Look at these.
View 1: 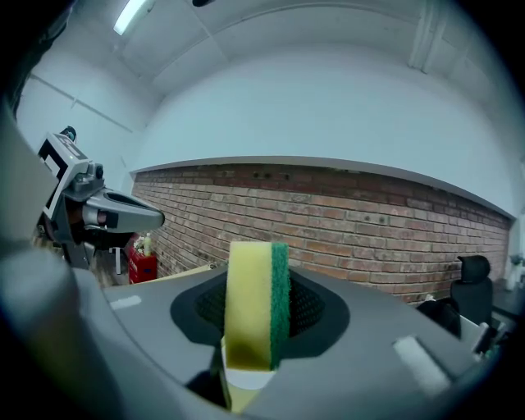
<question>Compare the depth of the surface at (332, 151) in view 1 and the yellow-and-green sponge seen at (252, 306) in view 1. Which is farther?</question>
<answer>I'd go with the surface at (332, 151) in view 1.</answer>
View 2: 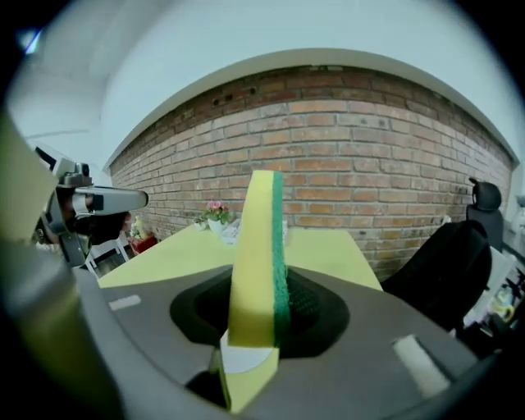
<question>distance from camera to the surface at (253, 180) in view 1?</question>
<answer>About 75.3 centimetres from the camera.</answer>
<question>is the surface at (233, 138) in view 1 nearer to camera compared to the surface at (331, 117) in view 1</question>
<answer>no</answer>
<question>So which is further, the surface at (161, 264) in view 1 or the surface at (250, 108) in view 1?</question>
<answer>The surface at (161, 264) in view 1, it's more distant.</answer>
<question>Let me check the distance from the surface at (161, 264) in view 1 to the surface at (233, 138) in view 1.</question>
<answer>approx 127.5 centimetres</answer>
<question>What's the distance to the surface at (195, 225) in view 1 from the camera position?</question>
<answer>84.7 centimetres, roughly.</answer>
